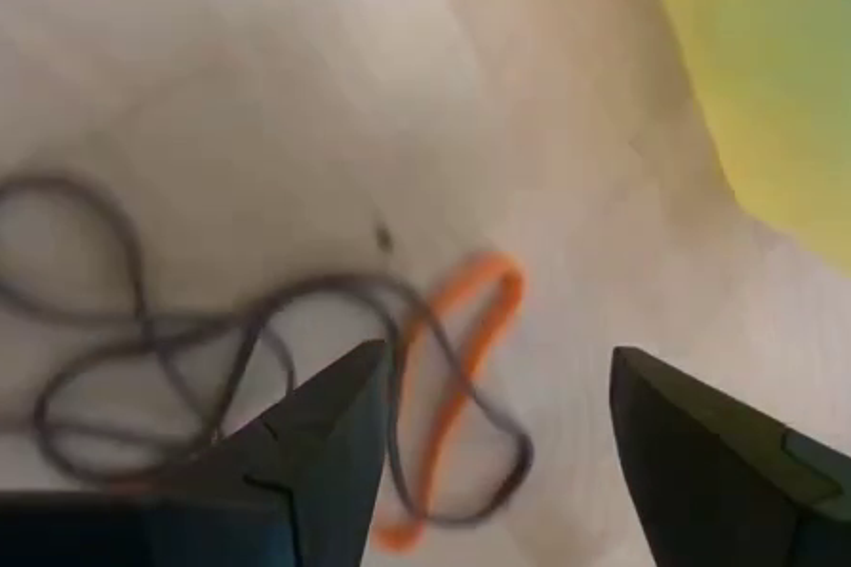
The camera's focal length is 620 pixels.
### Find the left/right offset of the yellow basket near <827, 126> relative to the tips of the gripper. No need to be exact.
right by 5 cm

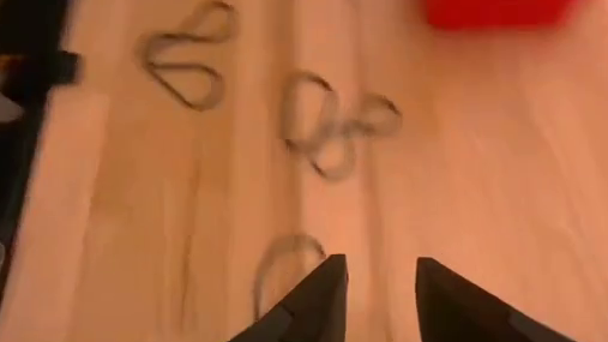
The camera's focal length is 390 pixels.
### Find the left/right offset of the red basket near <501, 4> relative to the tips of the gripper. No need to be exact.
right by 10 cm

